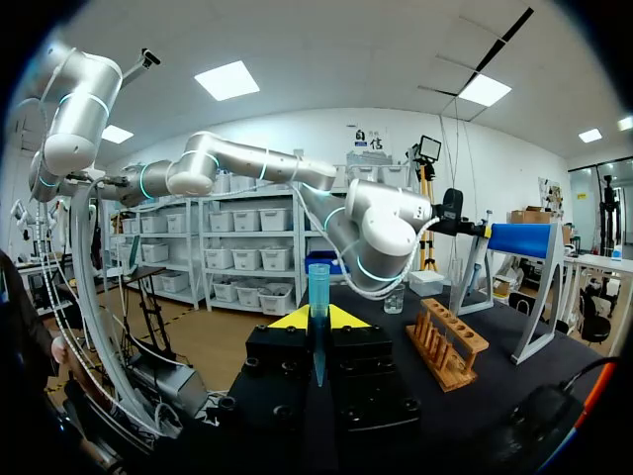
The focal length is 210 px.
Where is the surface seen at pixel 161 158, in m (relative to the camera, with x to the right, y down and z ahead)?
(-2.838, -1.289, 2.756)

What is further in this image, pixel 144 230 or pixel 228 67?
pixel 144 230

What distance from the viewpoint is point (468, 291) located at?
1.458 ft

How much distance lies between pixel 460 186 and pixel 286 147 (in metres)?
2.477

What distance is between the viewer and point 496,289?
1620mm

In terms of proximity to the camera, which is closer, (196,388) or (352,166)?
(196,388)

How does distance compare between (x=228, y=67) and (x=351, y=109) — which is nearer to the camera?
(x=228, y=67)

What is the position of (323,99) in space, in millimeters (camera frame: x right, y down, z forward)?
(41, -1707, 2324)

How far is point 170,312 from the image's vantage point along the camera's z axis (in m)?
1.943

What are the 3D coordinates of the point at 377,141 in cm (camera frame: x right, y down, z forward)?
(74.3, -118.3, 249.5)

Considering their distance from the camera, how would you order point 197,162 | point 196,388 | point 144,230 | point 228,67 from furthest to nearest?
point 144,230, point 228,67, point 196,388, point 197,162

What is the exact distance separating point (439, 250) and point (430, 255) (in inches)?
21.36

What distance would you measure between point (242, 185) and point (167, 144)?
7.377 feet

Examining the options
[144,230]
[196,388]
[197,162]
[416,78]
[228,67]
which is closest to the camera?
[197,162]

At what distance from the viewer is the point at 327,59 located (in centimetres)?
156.0

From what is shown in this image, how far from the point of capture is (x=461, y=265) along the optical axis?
305 mm

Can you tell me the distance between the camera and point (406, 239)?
35.4 cm

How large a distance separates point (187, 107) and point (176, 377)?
297.2 cm

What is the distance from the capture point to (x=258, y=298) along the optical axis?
81.91 inches

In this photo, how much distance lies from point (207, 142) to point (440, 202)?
2.748 metres

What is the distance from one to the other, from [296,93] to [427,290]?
2.526 m

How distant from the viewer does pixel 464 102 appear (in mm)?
1923

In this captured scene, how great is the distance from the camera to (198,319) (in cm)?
189.9
